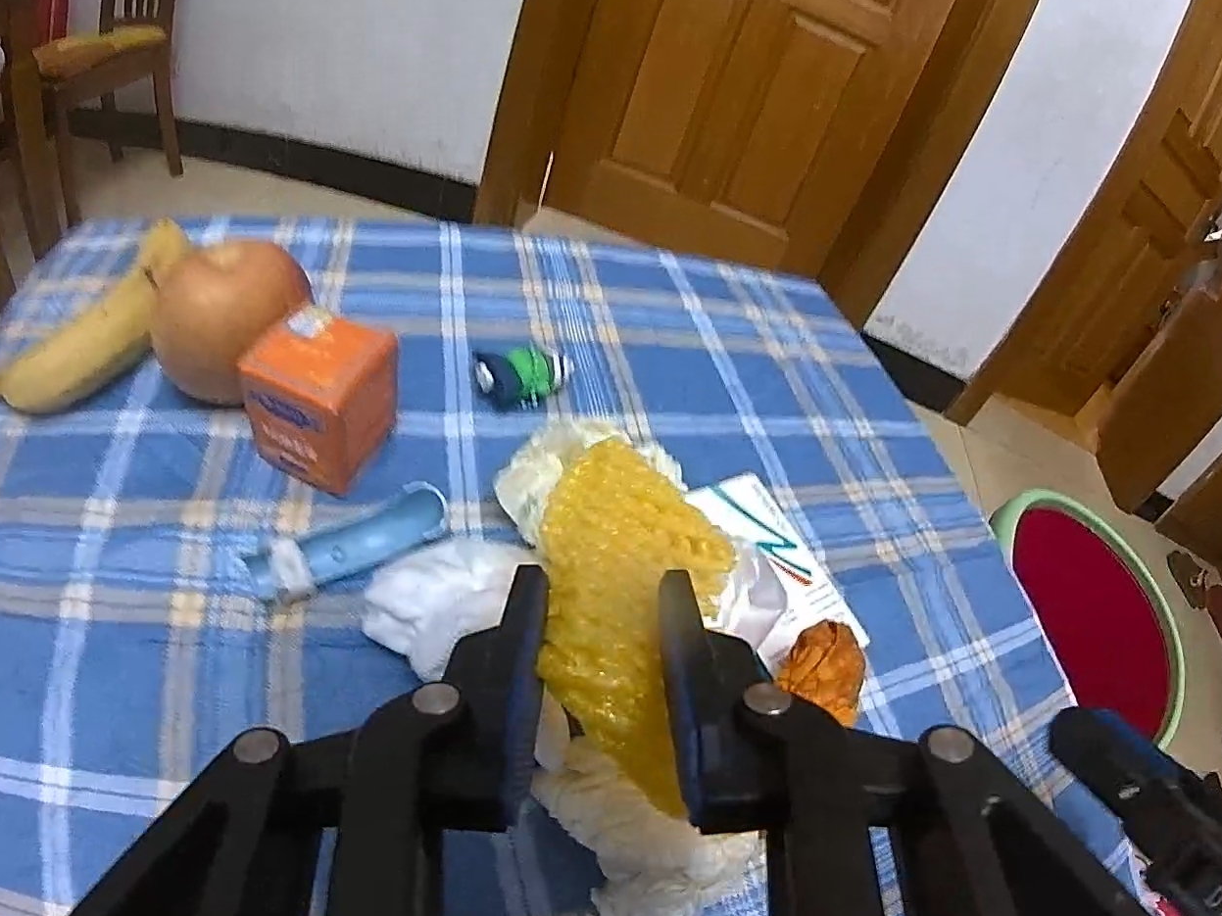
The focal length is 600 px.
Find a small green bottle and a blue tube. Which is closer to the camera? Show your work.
Small green bottle: pixel (524, 375), depth ≈ 26.2 cm
Blue tube: pixel (367, 548), depth ≈ 19.5 cm
Comparison: 19.5 < 26.2
Answer: blue tube
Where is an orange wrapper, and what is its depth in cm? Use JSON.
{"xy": [824, 659], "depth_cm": 16.5}
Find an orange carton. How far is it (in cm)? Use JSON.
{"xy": [319, 394], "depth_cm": 17.8}
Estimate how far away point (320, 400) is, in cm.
17.7
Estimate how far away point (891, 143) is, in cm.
120.6
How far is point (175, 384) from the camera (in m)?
0.19
